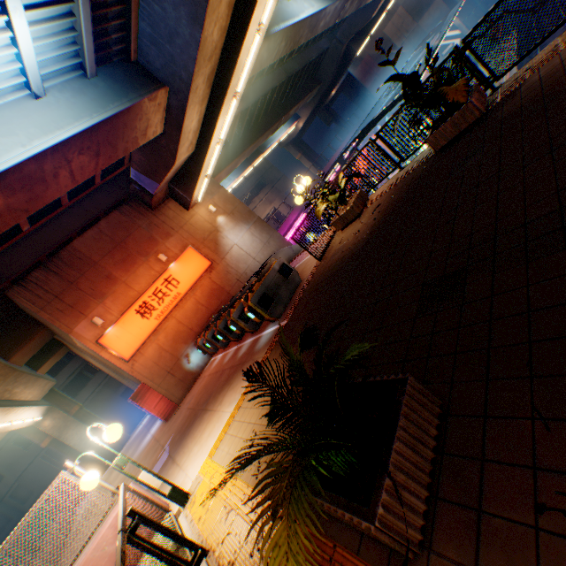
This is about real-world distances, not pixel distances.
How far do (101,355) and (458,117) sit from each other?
1550 cm

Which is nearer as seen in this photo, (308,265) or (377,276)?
(377,276)

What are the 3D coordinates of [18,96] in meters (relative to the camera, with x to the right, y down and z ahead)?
(-6.96, -4.90, 7.44)

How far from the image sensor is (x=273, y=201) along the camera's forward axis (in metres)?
55.0

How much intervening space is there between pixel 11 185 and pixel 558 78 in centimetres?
1143

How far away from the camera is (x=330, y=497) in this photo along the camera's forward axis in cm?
209

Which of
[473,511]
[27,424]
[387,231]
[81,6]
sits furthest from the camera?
[27,424]

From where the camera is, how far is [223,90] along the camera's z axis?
34.9ft

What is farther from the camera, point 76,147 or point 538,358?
point 76,147

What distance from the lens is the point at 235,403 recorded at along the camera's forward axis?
6766 mm

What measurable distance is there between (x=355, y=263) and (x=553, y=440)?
4.81 meters

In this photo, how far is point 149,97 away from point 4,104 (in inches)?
151

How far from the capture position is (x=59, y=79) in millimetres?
8133

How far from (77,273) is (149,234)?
3919mm

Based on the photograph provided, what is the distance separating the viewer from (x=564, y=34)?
16.6 feet

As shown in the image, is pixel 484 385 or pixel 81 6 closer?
pixel 484 385

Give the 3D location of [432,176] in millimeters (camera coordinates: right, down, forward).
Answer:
(3095, -2201, 5844)

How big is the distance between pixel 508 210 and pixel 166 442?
1188 centimetres

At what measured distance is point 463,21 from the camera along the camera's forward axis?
1350 inches

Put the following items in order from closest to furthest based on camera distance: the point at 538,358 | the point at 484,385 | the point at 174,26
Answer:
1. the point at 538,358
2. the point at 484,385
3. the point at 174,26

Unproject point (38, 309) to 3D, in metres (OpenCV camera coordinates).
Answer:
(-10.58, 1.17, 12.25)

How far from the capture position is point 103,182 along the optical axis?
13.2m

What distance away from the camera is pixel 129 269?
1453cm
